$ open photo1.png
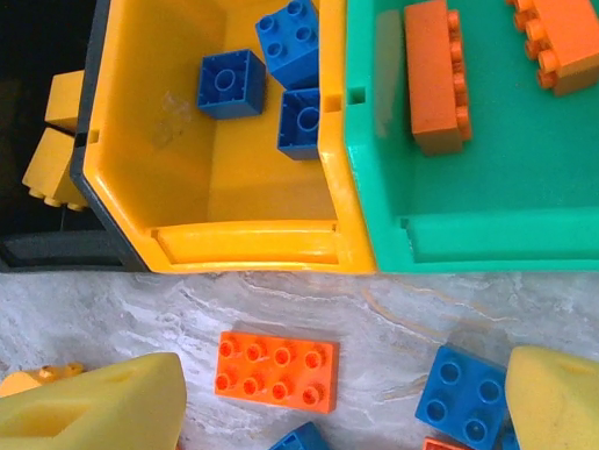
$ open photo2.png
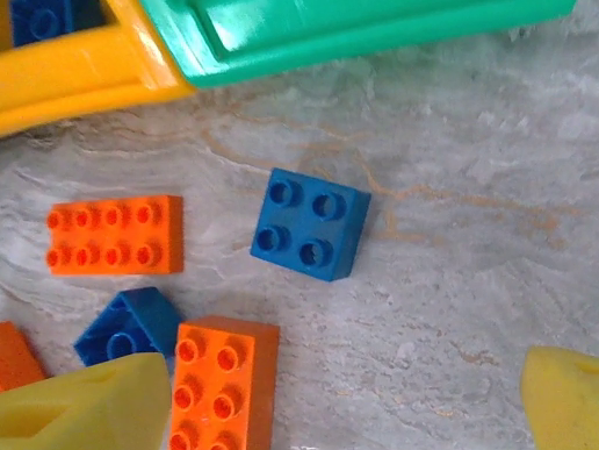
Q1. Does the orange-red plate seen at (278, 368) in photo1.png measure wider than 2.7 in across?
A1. no

